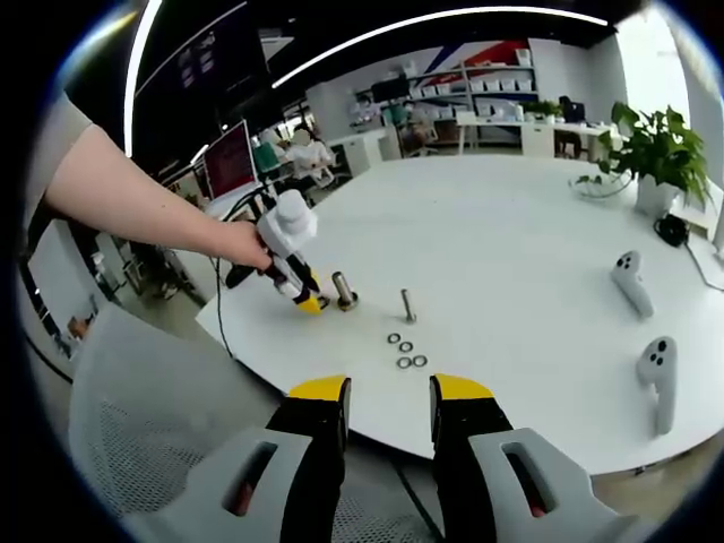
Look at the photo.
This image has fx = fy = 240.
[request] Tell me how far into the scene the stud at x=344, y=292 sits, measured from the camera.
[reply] about 379 millimeters
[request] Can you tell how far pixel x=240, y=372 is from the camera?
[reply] about 333 millimeters
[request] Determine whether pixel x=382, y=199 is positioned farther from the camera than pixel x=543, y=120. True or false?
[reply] false
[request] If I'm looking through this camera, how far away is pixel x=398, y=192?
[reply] about 768 millimeters
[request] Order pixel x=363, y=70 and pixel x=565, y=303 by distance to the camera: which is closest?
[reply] pixel x=565, y=303
